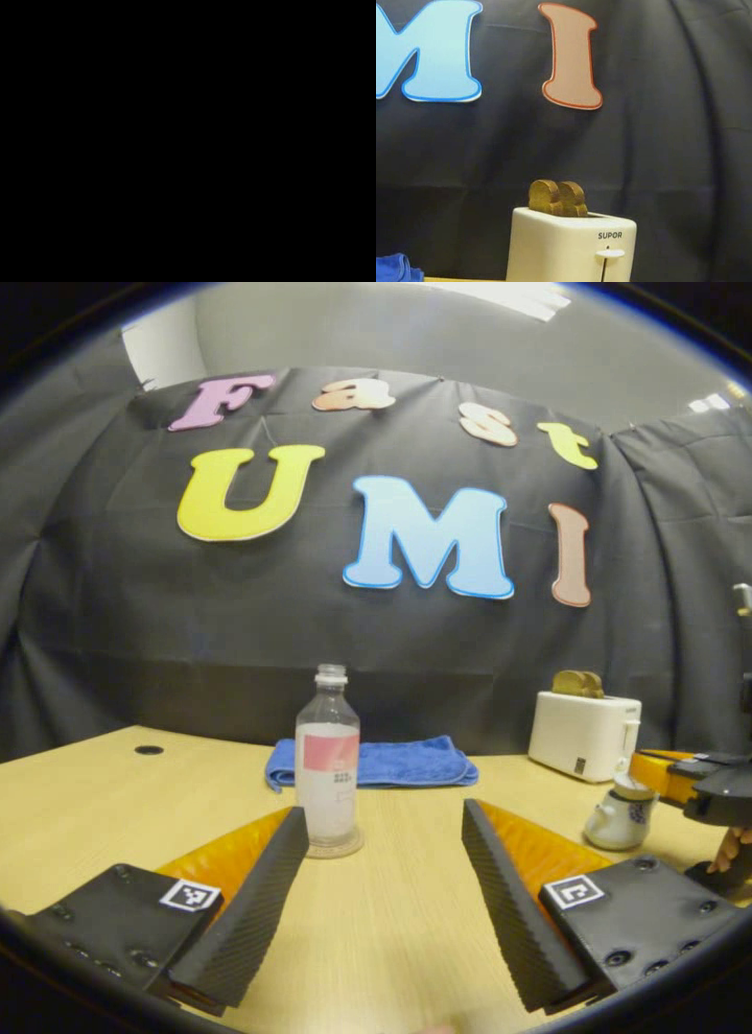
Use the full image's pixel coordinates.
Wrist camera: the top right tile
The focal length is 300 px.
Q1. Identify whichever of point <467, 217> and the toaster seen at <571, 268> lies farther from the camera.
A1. point <467, 217>

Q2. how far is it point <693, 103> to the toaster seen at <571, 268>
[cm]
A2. 49.8

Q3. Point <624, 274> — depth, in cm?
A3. 30.8

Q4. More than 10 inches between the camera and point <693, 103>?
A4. Yes.

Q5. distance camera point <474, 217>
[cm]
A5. 46.0

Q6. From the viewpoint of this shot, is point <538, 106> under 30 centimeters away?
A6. No.

